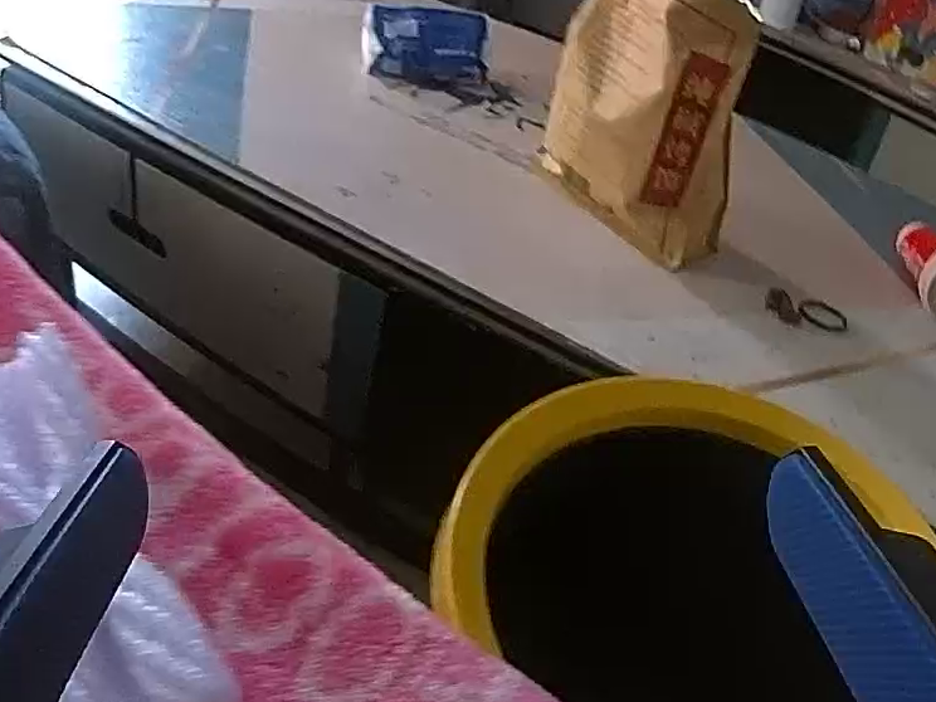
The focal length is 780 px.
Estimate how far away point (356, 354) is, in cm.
70.4
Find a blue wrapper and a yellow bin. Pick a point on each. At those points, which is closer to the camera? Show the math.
Blue wrapper: pixel (412, 42), depth ≈ 94.3 cm
Yellow bin: pixel (600, 542), depth ≈ 43.1 cm
Compare the depths: 43.1 < 94.3
Closer to the camera: yellow bin
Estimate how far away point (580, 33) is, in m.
0.71
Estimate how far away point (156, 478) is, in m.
0.24
